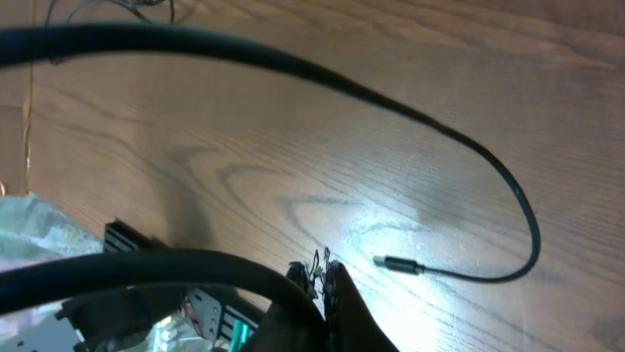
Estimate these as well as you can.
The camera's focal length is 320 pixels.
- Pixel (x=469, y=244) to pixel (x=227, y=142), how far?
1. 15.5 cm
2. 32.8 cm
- 2. 32.8 cm
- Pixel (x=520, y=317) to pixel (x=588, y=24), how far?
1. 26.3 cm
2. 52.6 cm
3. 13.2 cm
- 1. 26.3 cm
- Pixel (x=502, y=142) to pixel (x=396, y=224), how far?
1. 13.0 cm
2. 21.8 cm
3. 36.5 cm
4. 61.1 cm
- 1. 13.0 cm
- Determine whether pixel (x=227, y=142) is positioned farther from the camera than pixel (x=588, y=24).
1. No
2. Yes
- 2. Yes
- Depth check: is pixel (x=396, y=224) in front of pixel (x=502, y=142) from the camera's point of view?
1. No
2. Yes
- 1. No
